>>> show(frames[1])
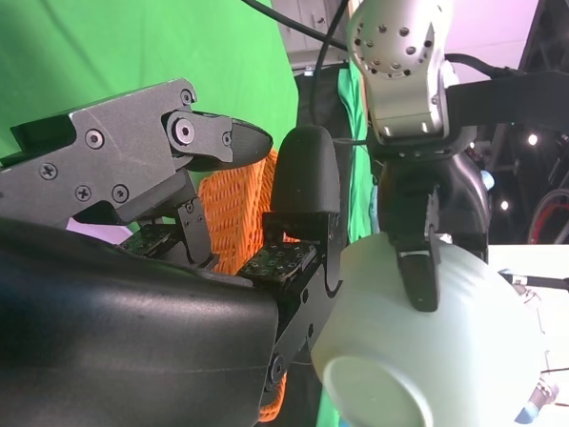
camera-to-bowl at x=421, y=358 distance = 253 millimetres
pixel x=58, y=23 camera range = 259 millimetres
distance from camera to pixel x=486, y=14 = 2250 millimetres
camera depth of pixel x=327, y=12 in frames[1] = 2034 millimetres
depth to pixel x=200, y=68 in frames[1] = 455 millimetres
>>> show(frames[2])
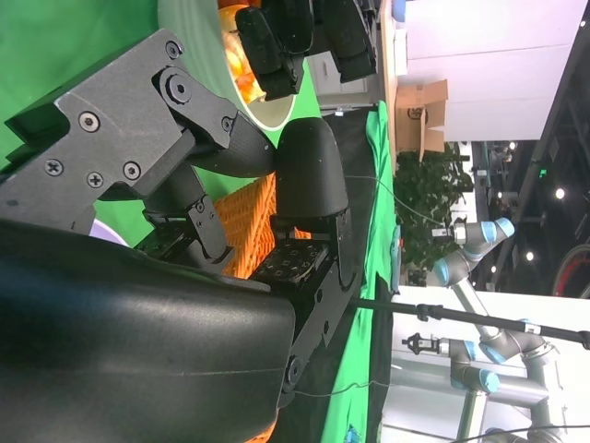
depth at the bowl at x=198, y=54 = 296 millimetres
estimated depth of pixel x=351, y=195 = 1157 millimetres
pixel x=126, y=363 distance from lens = 67 millimetres
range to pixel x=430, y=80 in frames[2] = 2418 millimetres
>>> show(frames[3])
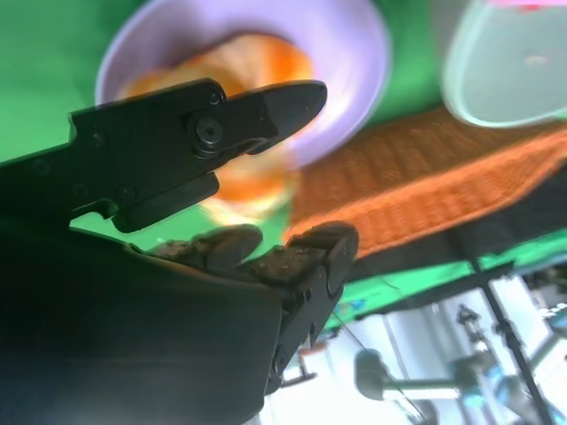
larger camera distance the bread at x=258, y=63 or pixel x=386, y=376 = pixel x=386, y=376
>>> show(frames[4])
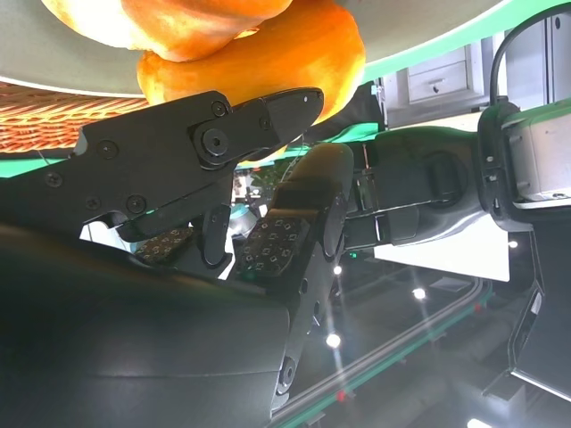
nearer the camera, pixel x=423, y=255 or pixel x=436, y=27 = pixel x=436, y=27
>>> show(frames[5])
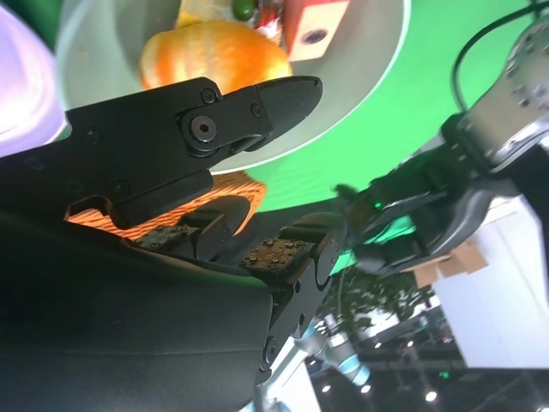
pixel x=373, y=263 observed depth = 285 millimetres
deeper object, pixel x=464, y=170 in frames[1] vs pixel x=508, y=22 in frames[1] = pixel x=508, y=22 in frames[1]
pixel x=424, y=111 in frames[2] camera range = 2291 millimetres
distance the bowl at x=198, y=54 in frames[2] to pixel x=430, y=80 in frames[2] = 2469 millimetres
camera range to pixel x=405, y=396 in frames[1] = 261 millimetres
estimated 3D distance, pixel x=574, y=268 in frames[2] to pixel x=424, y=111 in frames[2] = 3667 millimetres
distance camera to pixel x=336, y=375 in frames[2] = 854 millimetres
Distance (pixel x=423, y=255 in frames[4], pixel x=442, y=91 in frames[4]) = 1245 millimetres
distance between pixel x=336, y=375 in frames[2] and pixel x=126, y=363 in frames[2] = 867 millimetres
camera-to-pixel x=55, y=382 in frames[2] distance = 60 millimetres
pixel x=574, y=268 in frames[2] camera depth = 4456 millimetres
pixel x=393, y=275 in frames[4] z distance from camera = 5295 millimetres
